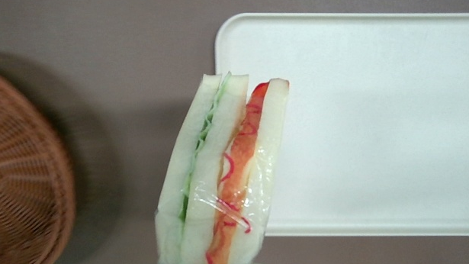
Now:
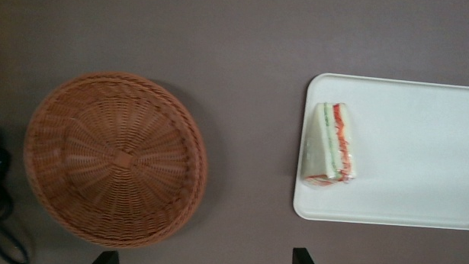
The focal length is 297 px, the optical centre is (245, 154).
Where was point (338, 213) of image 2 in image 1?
[290, 222]
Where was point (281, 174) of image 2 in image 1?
hidden
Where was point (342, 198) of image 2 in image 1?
[293, 201]
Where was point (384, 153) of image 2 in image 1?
[350, 132]
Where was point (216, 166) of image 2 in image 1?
[106, 170]
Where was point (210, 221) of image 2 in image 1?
[114, 244]
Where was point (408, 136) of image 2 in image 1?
[385, 104]
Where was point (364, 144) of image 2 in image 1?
[318, 121]
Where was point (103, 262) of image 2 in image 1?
on the gripper
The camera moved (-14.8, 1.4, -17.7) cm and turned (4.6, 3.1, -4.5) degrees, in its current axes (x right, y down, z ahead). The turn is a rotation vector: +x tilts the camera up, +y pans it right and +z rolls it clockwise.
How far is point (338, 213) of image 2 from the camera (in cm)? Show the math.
Match in image 1: (290, 222)
Lens distortion: small
Without the rotation = (290, 222) rotated by (-4.6, -3.1, 4.5) degrees = (268, 250)
Disparity in x = 268 - 338 = -70 px
Pixels from centre = 268 - 245 = 23 px
Depth = (focal length * move right - pixels from centre * move ahead) / disparity = (297 * (-14.8) - 23 * (-17.7)) / (-70) = (-4395.6 - (-407.1)) / (-70) = -3988.5 / (-70) = 57.0 cm
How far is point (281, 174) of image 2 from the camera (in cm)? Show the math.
Match in image 1: hidden, so can't triangulate
Depth by eye ≈ 54.8 cm
